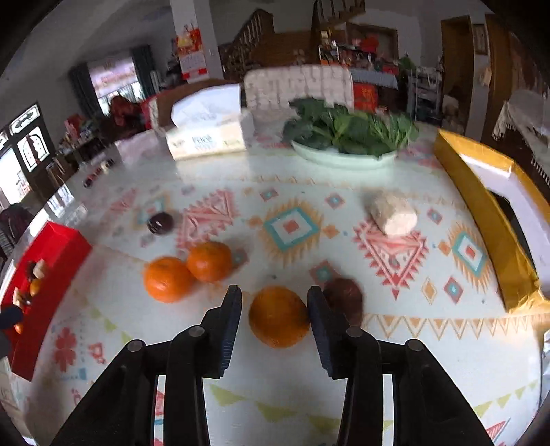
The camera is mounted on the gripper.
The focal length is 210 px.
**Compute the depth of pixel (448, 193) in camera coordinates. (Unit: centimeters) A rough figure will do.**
20 cm.

